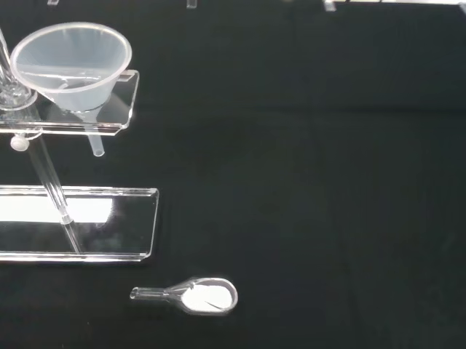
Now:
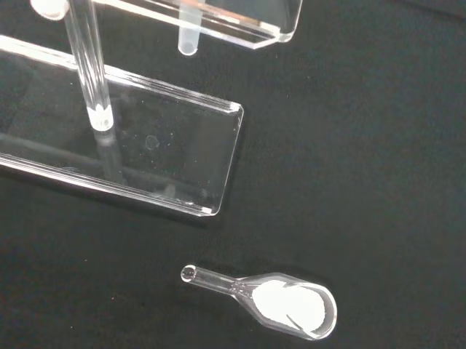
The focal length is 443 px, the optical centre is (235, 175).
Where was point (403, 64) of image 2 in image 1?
[260, 140]
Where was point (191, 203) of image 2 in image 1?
[132, 253]
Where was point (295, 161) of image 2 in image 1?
[199, 212]
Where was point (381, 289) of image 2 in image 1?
[270, 276]
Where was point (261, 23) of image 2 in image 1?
[114, 123]
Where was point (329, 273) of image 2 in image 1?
[232, 274]
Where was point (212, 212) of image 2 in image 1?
[146, 254]
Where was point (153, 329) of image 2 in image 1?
[117, 335]
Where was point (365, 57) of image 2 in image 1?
[235, 142]
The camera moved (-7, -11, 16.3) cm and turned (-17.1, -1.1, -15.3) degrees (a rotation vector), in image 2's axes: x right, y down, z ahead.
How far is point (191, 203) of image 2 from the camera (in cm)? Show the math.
In image 1: (132, 253)
Lens distortion: small
With the camera's turn undone = (132, 253) rotated by (17.1, 1.1, 15.3) degrees = (142, 92)
Parallax in y = 92 - 203 = -111 px
Pixels from centre = 92 - 175 = -83 px
Depth = (focal length * move down - pixels from centre * move ahead) / parallax = (443 * (-11) - (-83) * 16.3) / (-111) = (-4873 - (-1352.9)) / (-111) = -3520.1 / (-111) = 31.7 cm
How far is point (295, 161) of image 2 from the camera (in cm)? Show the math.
In image 1: (199, 212)
Lens distortion: small
With the camera's turn undone = (199, 212) rotated by (17.1, 1.1, 15.3) degrees = (216, 70)
Parallax in y = 70 - 161 = -91 px
Pixels from centre = 70 - 175 = -105 px
Depth = (focal length * move down - pixels from centre * move ahead) / parallax = (443 * (-11) - (-105) * 16.3) / (-91) = (-4873 - (-1711.5)) / (-91) = -3161.5 / (-91) = 34.7 cm
